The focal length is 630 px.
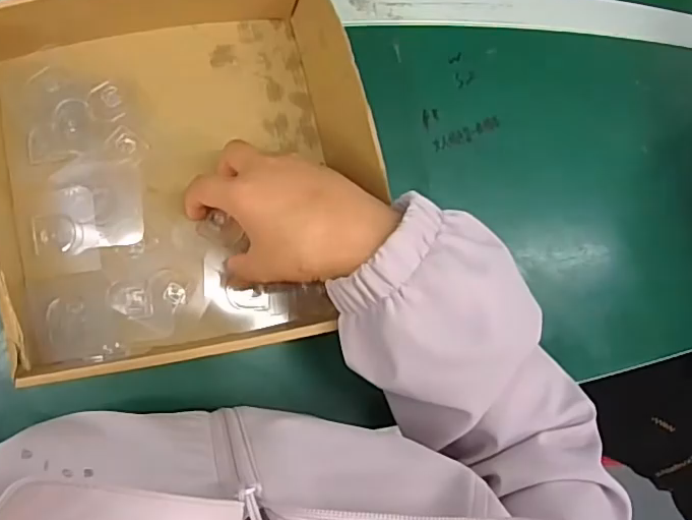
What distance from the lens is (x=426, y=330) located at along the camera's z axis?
1.047ft

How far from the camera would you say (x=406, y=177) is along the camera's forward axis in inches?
18.14

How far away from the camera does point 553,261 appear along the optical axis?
0.491 meters

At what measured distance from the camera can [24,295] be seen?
36.9 centimetres

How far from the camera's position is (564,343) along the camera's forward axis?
0.485m

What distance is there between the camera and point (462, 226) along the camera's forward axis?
351 mm

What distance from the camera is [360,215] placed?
32.8cm

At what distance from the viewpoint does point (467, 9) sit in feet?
1.639

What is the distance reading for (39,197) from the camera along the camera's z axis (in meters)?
0.373
